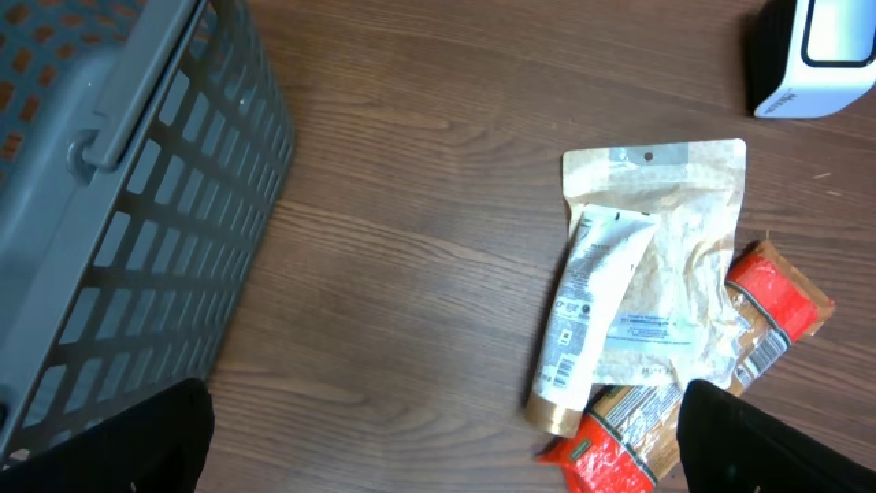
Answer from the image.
If you counted objects on each side of the photo's vertical midline, which side's count, right or left, would include the grey basket @ (147, 121)?
Answer:
Left
To get rid of the white tube with a single half-width crop, which side should I cut away, right or left?
Answer:
Right
